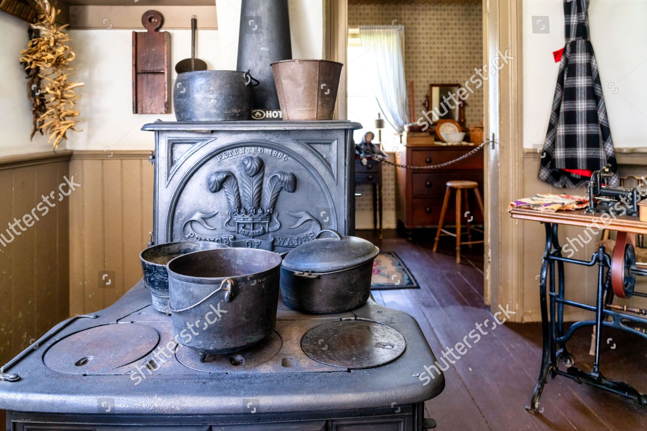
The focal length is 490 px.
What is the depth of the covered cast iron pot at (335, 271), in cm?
149.2
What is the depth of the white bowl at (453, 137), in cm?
490.2
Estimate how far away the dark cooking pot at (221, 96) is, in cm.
182.2
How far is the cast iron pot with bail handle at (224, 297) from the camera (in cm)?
114.6
